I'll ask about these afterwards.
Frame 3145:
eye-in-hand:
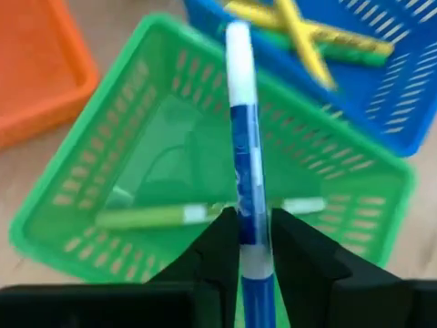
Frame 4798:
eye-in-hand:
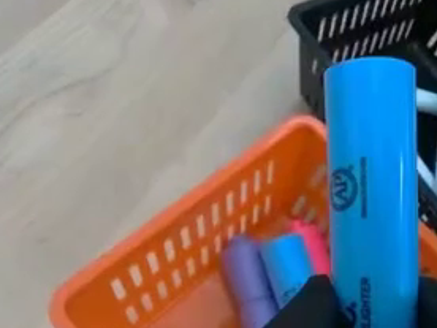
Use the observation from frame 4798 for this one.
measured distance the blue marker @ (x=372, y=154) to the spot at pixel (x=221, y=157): 6 inches.
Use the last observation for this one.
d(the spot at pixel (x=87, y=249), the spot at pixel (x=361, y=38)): 7 inches.
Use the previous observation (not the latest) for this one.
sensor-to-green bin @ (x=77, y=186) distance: 5 inches.
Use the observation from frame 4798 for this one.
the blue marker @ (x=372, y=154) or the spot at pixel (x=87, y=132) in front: The blue marker @ (x=372, y=154).
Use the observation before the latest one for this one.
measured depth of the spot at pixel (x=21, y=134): 6 inches.
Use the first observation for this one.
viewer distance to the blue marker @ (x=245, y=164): 4 inches.
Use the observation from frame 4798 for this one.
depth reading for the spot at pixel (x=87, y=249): 9 inches.
